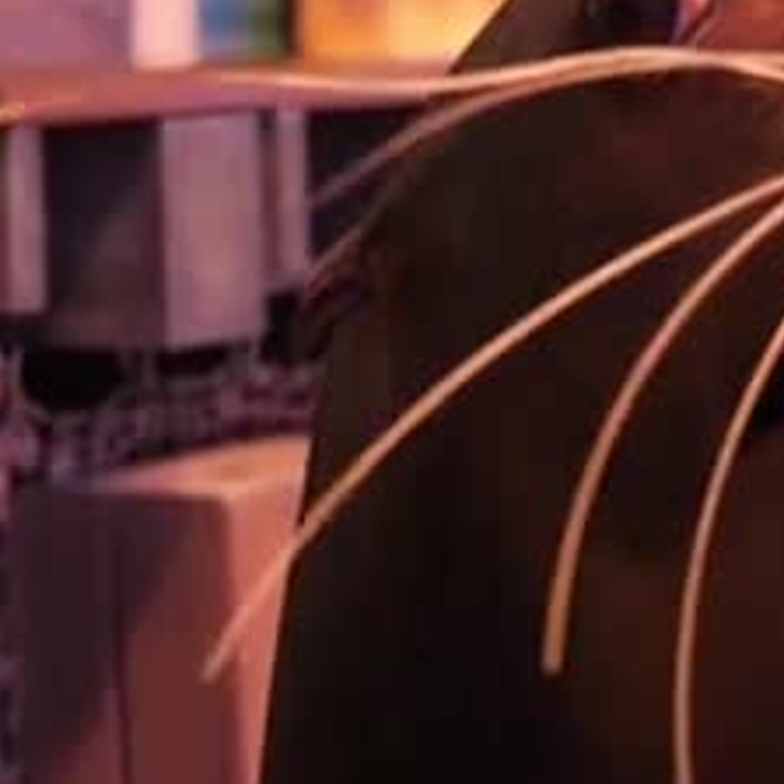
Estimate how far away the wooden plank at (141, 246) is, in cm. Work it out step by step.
Edges: (157, 118), (157, 349)
Real size ≈ 12.9 cm
Size in the image = 349 - 118 = 231 px
Focal length ≈ 3740 px
Depth = focal length · real size / size in the image = 3740 · 12.9 / 231 = 208.9 cm
